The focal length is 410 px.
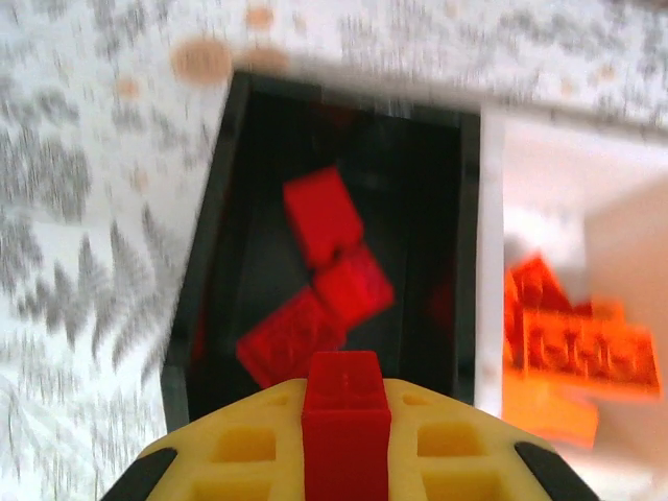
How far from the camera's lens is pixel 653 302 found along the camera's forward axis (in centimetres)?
20.8

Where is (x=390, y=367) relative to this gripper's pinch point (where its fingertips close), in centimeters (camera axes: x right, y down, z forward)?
(2.8, 3.2, 13.7)

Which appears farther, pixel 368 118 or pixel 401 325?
pixel 401 325

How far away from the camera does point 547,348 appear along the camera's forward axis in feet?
0.656

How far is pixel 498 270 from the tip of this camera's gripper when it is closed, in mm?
109

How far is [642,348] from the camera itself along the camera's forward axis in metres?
0.199

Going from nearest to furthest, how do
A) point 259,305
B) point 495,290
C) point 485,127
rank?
point 495,290 → point 485,127 → point 259,305

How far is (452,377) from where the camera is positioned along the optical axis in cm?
16.1

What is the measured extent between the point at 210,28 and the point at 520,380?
0.298m

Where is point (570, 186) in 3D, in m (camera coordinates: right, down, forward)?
(0.137, -0.038, 0.237)

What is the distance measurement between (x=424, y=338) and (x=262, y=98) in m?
0.140

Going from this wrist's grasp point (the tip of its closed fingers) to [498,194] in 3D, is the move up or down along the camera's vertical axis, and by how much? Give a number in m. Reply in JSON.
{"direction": "up", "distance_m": 0.060}

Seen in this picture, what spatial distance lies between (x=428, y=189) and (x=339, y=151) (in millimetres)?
54

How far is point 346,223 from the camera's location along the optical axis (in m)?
0.219

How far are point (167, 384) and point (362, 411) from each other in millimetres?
115

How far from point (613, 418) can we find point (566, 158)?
0.143m

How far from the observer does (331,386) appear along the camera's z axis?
0.068m

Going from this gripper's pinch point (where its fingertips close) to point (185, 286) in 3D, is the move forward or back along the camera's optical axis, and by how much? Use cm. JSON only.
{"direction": "forward", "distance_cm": 6.4}

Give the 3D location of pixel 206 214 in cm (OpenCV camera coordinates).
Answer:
(-5.4, -1.5, 16.6)

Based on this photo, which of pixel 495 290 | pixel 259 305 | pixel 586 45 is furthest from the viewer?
pixel 586 45

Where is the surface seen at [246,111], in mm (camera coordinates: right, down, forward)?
(-42, -65, 188)

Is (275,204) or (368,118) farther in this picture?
(275,204)

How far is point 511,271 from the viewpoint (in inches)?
9.16

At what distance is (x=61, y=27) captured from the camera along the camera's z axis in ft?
0.884

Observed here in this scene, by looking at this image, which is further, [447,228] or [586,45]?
[586,45]

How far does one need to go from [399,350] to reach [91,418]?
16.8 cm

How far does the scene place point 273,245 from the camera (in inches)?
9.56
